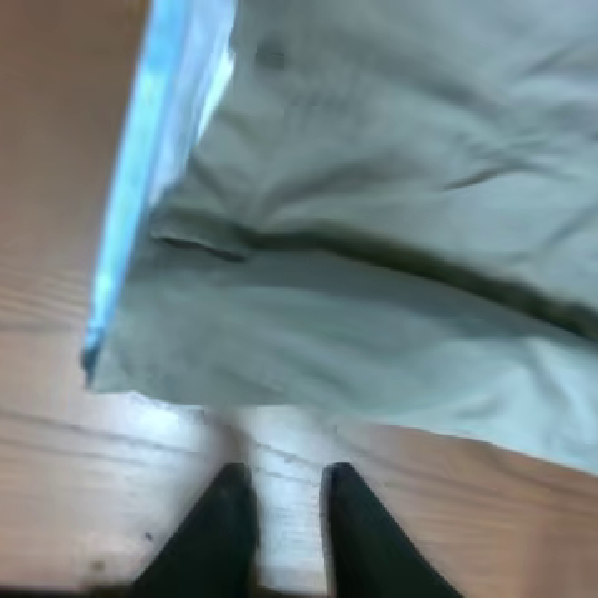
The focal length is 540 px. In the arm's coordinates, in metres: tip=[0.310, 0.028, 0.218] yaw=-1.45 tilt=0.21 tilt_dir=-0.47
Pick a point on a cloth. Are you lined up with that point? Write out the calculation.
Cloth: pixel (455, 218)
Where the gripper would land: (238, 254)
Offset right in the image ≈ 0.129 m
Offset up in the image ≈ 0.019 m
Image right, in the arm's axes = (cos(yaw), sin(yaw)) = (cos(-1.45), sin(-1.45)) = (0.121, -0.993)
Image up, in the arm's axes = (-sin(yaw), cos(yaw)) = (0.993, 0.121)
Move = offset right · image right + offset up · image up = 0.129 · (0.121, -0.993) + 0.019 · (0.993, 0.121) = (0.034, -0.126) m
Goal = tip + move = (0.310, 0.028) + (0.034, -0.126) = (0.344, -0.098) m
Distance to move = √(0.034² + (-0.126)²) = 0.131 m
Lined up (within 0.02 m)? 0.131 ≥ 0.02, so no
